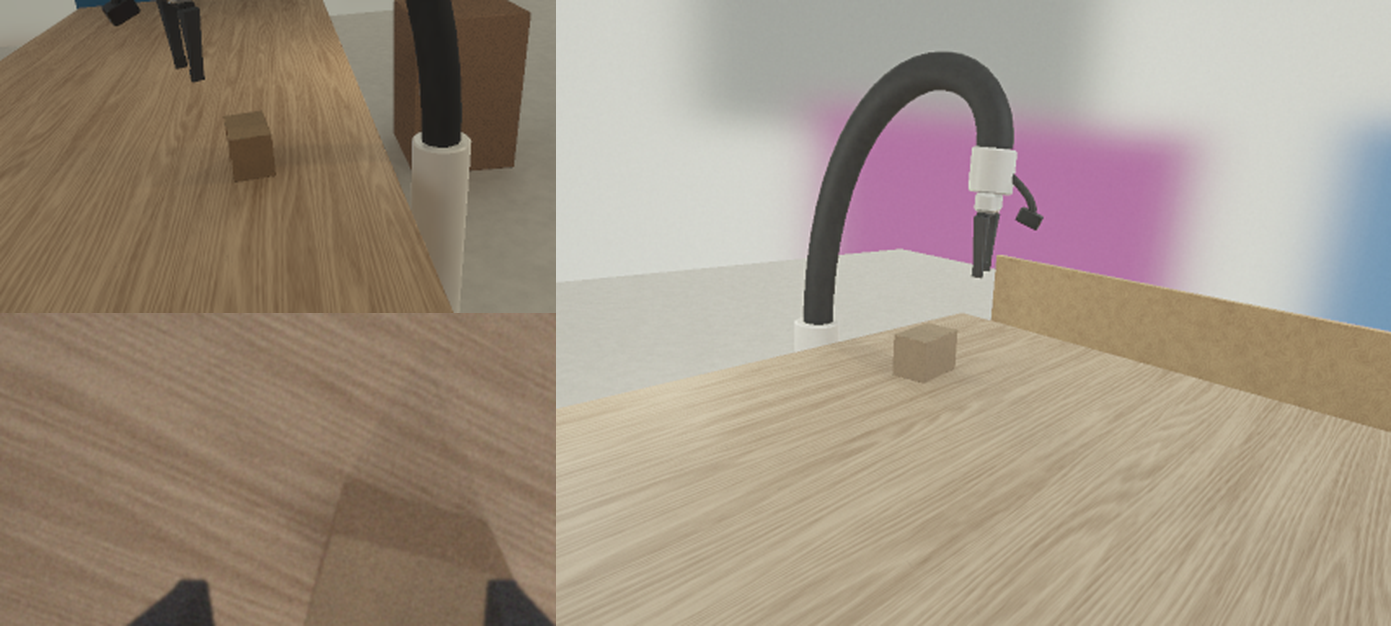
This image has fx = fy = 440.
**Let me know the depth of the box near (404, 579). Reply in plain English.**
The z-distance from the camera to the box near (404, 579) is 0.218 meters.

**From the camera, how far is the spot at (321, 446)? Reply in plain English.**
The image puts the spot at (321, 446) at a depth of 0.279 meters.

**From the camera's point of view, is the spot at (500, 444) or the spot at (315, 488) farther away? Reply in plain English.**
Of the spot at (315, 488) and the spot at (500, 444), the one with the larger depth is the spot at (315, 488).

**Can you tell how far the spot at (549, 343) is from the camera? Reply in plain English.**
The spot at (549, 343) sits 0.225 meters from the camera.

